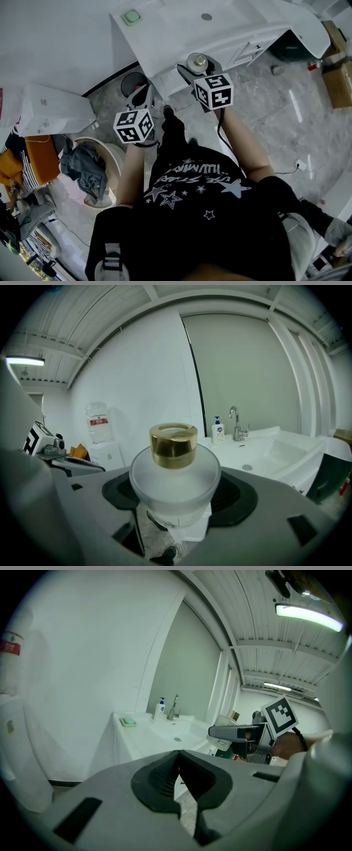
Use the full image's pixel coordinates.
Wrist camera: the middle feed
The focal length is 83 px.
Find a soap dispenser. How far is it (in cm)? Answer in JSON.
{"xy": [217, 431], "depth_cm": 54.1}
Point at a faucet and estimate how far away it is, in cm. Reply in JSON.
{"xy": [236, 424], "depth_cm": 52.9}
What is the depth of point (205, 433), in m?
0.698
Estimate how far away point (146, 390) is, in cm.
73.5
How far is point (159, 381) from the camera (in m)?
0.695
